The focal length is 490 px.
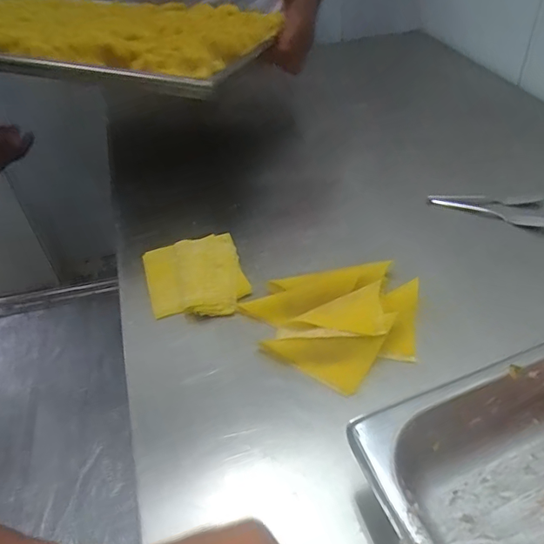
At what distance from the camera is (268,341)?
44.3 cm

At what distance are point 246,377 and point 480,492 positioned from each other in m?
0.198

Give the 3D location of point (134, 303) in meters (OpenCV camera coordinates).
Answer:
(-0.137, 0.031, 0.496)

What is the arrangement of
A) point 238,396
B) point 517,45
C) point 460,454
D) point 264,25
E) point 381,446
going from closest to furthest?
1. point 381,446
2. point 460,454
3. point 238,396
4. point 264,25
5. point 517,45

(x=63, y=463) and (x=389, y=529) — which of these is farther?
(x=63, y=463)

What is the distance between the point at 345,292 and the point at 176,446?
201 millimetres

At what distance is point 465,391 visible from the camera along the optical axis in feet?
1.111

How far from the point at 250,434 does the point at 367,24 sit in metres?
1.213

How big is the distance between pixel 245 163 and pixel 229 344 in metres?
0.567

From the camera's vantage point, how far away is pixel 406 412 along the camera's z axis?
32.5cm

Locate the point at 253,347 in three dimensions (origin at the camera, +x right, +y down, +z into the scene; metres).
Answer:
(-0.016, 0.069, 0.449)

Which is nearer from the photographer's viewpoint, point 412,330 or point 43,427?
point 412,330

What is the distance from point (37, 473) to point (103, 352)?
0.190m

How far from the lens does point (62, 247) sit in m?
1.540

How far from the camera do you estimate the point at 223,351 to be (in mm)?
451

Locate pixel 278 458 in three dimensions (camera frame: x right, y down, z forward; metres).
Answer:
(0.005, 0.140, 0.374)

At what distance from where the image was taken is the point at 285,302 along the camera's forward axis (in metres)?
0.464

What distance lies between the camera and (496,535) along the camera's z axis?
0.322m

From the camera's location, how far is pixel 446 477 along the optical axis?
34.4 centimetres

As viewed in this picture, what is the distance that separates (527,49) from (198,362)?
781mm

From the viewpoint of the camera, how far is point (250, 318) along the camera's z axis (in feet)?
1.546

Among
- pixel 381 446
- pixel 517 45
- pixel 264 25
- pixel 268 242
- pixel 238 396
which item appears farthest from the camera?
pixel 517 45

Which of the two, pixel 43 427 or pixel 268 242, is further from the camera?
pixel 43 427
